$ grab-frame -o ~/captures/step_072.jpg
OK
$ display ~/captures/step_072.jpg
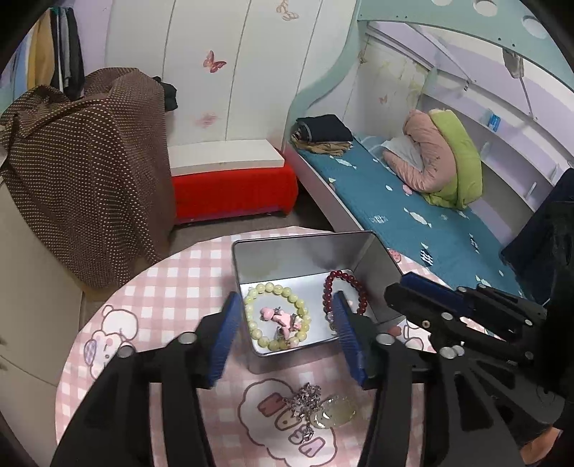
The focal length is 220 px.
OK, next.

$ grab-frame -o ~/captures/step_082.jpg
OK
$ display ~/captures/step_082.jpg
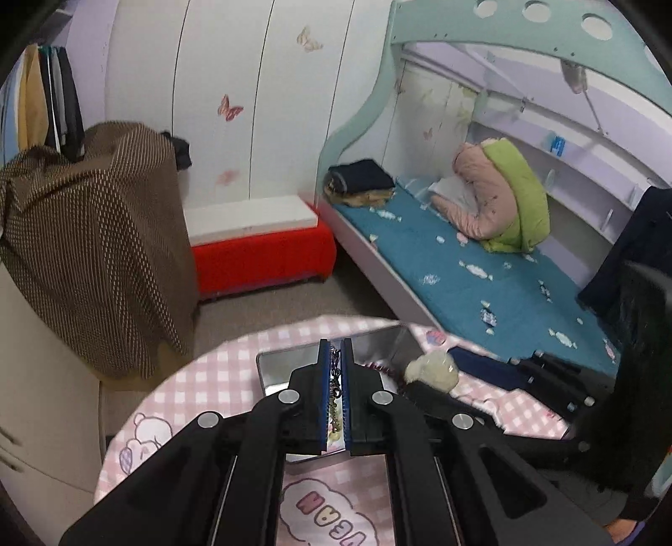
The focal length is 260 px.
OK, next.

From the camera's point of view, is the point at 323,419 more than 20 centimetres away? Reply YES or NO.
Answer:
NO
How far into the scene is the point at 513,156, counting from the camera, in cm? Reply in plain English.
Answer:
About 108.1 centimetres.
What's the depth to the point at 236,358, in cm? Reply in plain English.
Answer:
26.3 centimetres or so.
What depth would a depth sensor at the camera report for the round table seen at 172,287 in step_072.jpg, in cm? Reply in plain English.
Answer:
About 20.7 centimetres.
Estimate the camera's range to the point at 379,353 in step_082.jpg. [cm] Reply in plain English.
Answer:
It's 26.8 centimetres away.
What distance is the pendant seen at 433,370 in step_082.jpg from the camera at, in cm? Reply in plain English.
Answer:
15.0 centimetres from the camera.
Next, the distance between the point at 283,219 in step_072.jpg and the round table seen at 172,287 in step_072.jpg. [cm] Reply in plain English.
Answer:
Somewhere around 123.1 centimetres.
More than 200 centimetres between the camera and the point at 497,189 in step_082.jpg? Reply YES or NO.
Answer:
NO
